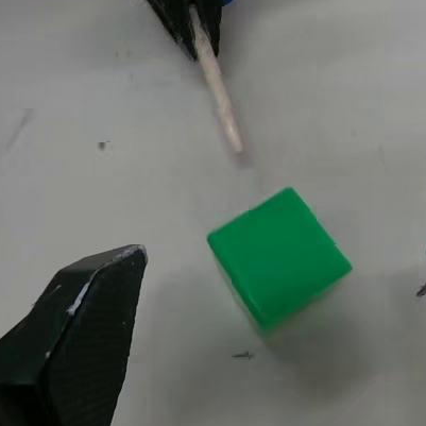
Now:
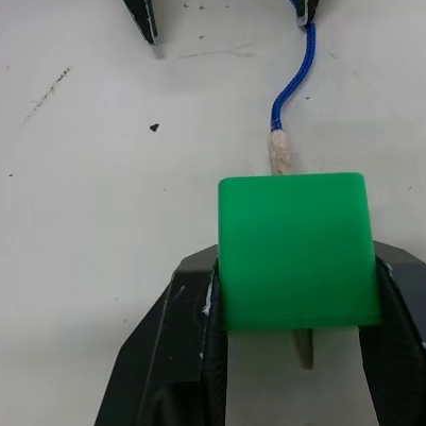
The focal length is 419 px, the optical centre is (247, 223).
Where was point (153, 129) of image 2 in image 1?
[101, 147]
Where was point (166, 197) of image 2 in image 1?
[118, 193]
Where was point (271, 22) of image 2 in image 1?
[184, 61]
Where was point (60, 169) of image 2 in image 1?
[36, 184]
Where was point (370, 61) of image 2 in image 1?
[258, 79]
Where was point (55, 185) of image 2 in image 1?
[34, 196]
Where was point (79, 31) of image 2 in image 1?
[40, 83]
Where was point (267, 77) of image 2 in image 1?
[184, 99]
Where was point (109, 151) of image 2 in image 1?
[73, 166]
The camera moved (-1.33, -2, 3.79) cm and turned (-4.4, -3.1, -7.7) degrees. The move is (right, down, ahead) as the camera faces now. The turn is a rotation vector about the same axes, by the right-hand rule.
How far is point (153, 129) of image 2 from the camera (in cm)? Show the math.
Same point in image 1: (101, 147)
Lens distortion: small
Corrected for the turn = (101, 147) rotated by (4.4, 3.1, 7.7) degrees = (137, 97)
Shift in y = 97 - 129 = -32 px
Pixels from centre = 97 - 223 = -126 px
Depth = (focal length × move down - pixels from centre × move ahead) / shift = (419 × (-2) - (-126) × 3.79) / (-32) = (-838 - (-477.54)) / (-32) = -360.46 / (-32) = 11.3 cm
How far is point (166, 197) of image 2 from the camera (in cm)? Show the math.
Same point in image 1: (118, 193)
Lens distortion: small
Corrected for the turn = (118, 193) rotated by (4.4, 3.1, 7.7) degrees = (149, 146)
Shift in y = 146 - 197 = -51 px
Pixels from centre = 146 - 223 = -77 px
Depth = (focal length × move down - pixels from centre × move ahead) / shift = (419 × (-2) - (-77) × 3.79) / (-51) = (-838 - (-291.83)) / (-51) = -546.17 / (-51) = 10.7 cm
